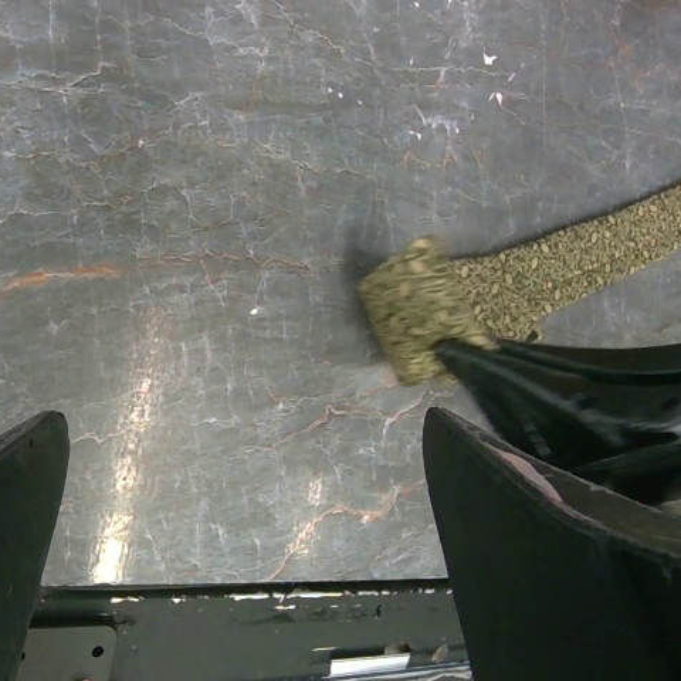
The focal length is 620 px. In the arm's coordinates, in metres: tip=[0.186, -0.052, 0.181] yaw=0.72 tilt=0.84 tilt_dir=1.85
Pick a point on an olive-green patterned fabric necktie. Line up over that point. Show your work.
Olive-green patterned fabric necktie: pixel (505, 284)
Going straight down, the gripper lands at: (95, 336)
Gap right in the image ~ 0.274 m
Gap up in the image ~ 0.019 m
Image right, in the arm's axes = (cos(yaw), sin(yaw)) = (cos(0.72), sin(0.72)) = (0.752, 0.659)
Image up, in the arm's axes = (-sin(yaw), cos(yaw)) = (-0.659, 0.752)
Move = gap right * image right + gap up * image up = 0.274 * (0.752, 0.659) + 0.019 * (-0.659, 0.752) = (0.194, 0.195) m
Target = tip + move = (0.186, -0.052) + (0.194, 0.195) = (0.380, 0.143) m
Length of the move = sqrt(0.194**2 + 0.195**2) = 0.275 m
Lined up before moving (within 0.02 m)? 0.275 >= 0.02, so no
